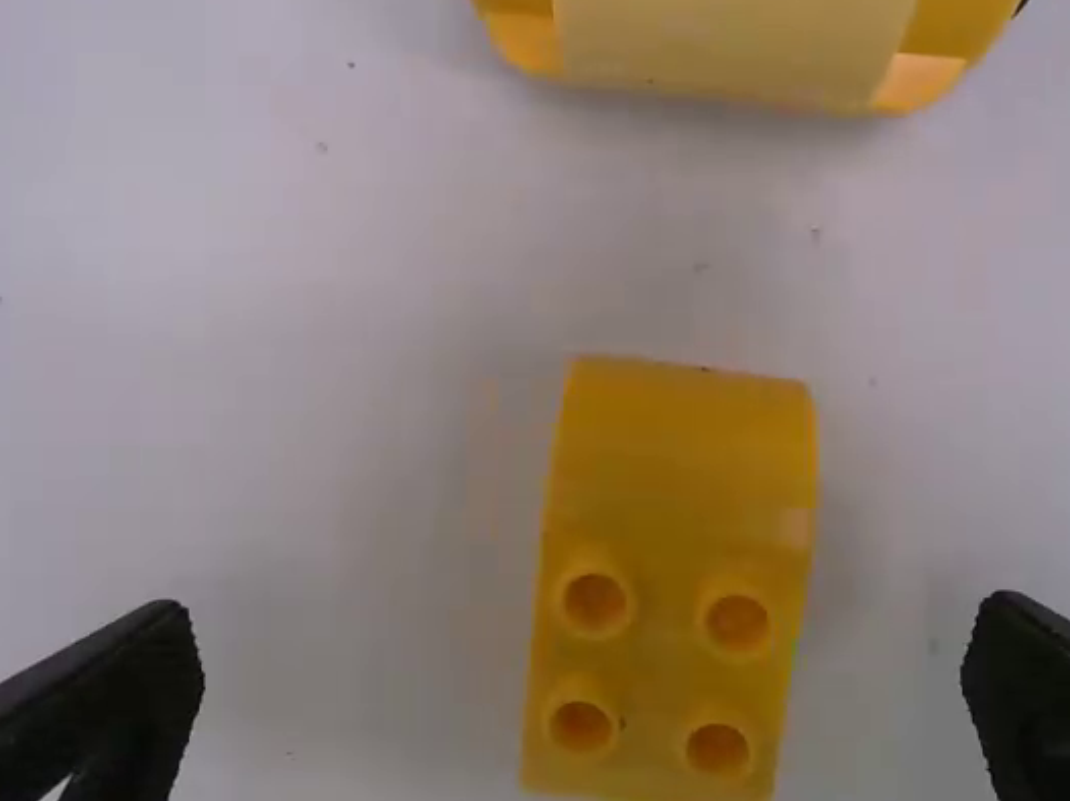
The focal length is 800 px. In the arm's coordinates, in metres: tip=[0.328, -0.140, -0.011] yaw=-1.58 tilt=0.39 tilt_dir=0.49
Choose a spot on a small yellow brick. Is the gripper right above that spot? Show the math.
Small yellow brick: pixel (670, 531)
Where the gripper would land: (584, 641)
Offset right in the picture ≈ 0.010 m
Offset up in the picture ≈ 0.015 m
Picture right, in the arm's axes = (cos(yaw), sin(yaw)) = (cos(-1.58), sin(-1.58)) = (-0.009, -1.000)
Picture up, in the arm's axes = (-sin(yaw), cos(yaw)) = (1.000, -0.009)
Move = offset right · picture right + offset up · picture up = 0.010 · (-0.009, -1.000) + 0.015 · (1.000, -0.009) = (0.015, -0.010) m
New position = tip + move = (0.328, -0.140) + (0.015, -0.010) = (0.343, -0.150) m
Distance to move = √(0.015² + (-0.010)²) = 0.018 m
Lined up (within 0.02 m)? 0.018 < 0.02, so yes
